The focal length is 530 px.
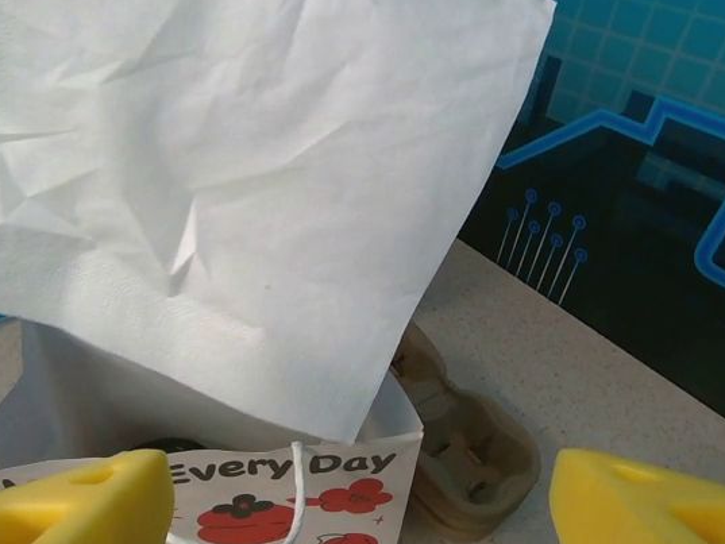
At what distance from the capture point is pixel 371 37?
0.581ft

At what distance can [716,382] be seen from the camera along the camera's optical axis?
59.2cm

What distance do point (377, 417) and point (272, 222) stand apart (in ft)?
0.396

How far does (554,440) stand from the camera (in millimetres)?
557

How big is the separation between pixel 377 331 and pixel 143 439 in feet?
0.893

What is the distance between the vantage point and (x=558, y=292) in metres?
0.721

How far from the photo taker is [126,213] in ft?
0.598

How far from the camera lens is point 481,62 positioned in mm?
190

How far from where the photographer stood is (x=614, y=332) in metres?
0.672

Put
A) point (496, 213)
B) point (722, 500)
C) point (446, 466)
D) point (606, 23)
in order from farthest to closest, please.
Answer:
point (496, 213) > point (606, 23) > point (446, 466) > point (722, 500)

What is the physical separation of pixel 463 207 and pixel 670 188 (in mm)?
461

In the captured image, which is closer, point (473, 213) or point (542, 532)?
point (542, 532)

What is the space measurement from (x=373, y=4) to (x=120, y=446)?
1.189ft

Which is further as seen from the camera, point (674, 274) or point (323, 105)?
point (674, 274)

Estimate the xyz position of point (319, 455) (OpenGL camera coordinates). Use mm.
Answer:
(-20, -86, -247)

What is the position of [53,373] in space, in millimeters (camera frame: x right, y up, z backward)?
(-179, -59, -299)

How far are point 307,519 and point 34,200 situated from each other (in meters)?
0.212

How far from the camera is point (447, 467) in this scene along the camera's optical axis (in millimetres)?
467

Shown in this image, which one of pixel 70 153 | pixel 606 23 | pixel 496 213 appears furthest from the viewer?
pixel 496 213

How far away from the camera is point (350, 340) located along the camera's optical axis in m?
0.216

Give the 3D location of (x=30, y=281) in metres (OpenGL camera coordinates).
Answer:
(-0.118, -0.003, -0.184)

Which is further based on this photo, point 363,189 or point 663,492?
point 363,189

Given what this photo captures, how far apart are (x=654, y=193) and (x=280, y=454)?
0.515 meters
